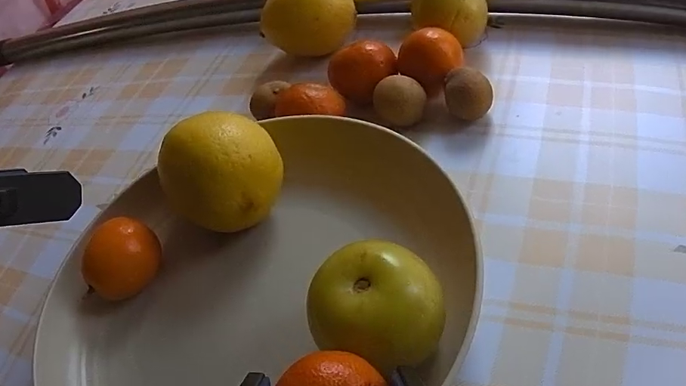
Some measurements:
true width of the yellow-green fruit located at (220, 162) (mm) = 57
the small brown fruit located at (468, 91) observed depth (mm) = 267
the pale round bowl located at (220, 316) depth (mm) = 241
